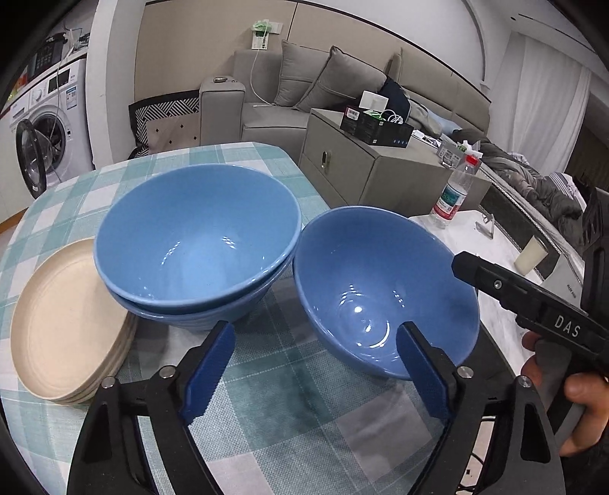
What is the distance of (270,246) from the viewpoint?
20.3cm

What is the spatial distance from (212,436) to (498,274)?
9.12 inches

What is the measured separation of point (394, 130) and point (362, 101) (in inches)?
10.68

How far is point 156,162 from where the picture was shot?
0.371m

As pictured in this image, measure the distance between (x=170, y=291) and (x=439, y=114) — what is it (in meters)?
2.581

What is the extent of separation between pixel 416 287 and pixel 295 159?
98.3cm

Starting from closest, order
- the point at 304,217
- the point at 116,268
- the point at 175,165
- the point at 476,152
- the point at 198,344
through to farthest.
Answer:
the point at 116,268
the point at 198,344
the point at 304,217
the point at 175,165
the point at 476,152

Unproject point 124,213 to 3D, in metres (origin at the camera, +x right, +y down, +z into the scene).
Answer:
(-0.172, -0.045, 0.155)

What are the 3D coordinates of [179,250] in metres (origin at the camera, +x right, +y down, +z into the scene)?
(-0.138, -0.013, 0.209)

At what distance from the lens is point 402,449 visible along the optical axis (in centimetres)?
15.1

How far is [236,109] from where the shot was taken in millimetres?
756

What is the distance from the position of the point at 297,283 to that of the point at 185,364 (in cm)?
8.7

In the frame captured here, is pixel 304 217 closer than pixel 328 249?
No

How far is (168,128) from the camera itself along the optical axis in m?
1.214

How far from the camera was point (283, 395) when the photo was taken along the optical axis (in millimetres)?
173

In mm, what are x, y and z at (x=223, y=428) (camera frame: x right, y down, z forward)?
(-72, 131, 141)

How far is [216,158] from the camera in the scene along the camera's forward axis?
0.408 m

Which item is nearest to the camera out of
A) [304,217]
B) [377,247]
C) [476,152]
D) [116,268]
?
[116,268]

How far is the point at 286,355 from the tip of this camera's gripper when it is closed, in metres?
0.087

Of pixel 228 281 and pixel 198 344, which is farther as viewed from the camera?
pixel 228 281

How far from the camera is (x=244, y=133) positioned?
861mm

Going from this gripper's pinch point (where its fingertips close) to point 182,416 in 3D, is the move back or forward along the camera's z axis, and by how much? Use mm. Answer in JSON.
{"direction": "back", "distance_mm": 80}

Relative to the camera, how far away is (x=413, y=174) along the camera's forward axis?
0.565 m

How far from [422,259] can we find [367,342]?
0.103 m

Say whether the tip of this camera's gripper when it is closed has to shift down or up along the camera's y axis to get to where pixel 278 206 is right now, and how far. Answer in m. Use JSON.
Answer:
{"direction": "up", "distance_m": 0.085}

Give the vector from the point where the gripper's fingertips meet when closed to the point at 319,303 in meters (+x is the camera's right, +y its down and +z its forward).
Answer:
(0.005, 0.000, 0.069)

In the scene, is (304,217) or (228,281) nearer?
(228,281)
